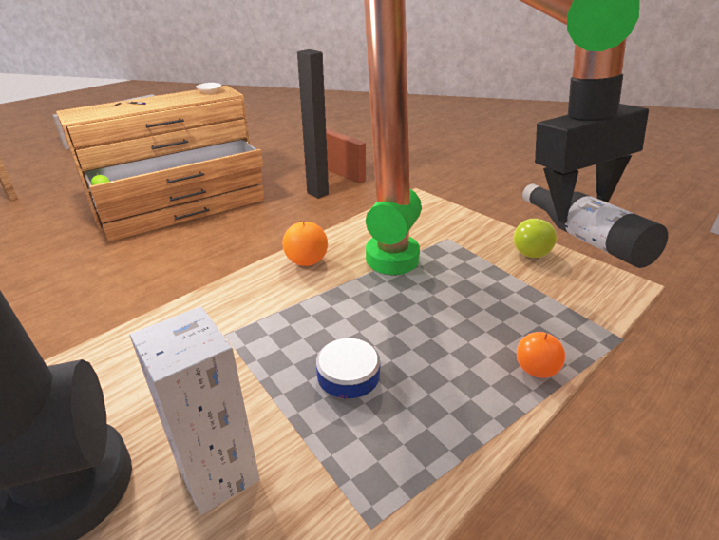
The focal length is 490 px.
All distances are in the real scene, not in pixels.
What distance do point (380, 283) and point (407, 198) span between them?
0.499 ft

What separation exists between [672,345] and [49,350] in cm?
201.9

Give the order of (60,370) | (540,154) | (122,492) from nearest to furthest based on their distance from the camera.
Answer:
(60,370), (122,492), (540,154)

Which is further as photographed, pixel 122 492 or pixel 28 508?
pixel 122 492

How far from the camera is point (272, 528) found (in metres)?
0.497

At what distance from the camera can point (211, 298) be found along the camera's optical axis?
811mm

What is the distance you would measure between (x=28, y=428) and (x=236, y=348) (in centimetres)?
30.8

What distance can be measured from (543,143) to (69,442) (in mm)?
635

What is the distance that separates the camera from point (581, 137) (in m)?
0.618

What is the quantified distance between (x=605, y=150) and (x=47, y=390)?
0.687 metres

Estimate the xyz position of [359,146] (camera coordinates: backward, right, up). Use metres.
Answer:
(-2.508, -0.001, 0.628)

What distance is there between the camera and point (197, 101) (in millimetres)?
2204

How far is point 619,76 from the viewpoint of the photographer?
0.601 meters

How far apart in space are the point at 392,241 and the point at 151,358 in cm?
49.0

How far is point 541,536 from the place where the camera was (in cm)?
108.7

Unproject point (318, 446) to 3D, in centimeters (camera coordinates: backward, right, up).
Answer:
(-57.6, -4.8, -20.8)

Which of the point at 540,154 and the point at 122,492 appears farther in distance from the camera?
the point at 540,154

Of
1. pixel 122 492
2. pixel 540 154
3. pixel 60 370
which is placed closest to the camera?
pixel 60 370

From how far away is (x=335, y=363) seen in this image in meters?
0.639

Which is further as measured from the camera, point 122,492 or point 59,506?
point 122,492

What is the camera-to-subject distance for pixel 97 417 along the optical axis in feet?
1.646

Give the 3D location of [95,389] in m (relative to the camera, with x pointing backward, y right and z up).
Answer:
(-0.513, -0.278, -0.125)

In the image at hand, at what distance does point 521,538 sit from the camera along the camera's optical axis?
108.4cm
